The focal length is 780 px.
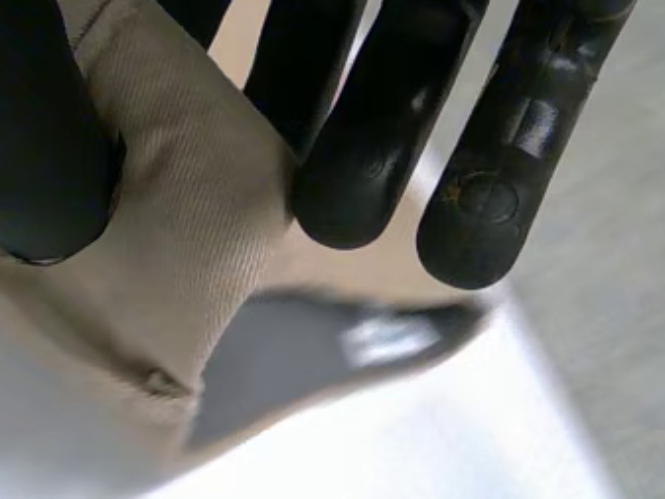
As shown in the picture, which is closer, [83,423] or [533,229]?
[83,423]

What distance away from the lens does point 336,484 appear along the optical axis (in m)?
0.282

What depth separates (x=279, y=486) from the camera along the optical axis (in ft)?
0.829

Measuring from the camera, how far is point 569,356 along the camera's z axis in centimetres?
61.2

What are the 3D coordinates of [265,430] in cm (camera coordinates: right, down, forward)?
(-2.3, 6.1, 26.0)

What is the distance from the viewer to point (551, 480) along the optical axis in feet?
1.613

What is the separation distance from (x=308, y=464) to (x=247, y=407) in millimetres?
35

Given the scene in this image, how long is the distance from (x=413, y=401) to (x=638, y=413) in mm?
298

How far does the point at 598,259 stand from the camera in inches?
23.38

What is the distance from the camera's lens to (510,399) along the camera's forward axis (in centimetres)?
49.9

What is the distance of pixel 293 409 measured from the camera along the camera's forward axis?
0.280m

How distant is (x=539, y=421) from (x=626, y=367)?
10.5 cm

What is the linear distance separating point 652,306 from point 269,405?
40.3 cm

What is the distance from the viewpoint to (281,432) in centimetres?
26.7

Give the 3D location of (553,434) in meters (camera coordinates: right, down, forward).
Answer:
(0.147, 0.126, 0.545)

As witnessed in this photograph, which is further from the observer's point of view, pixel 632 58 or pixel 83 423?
pixel 632 58
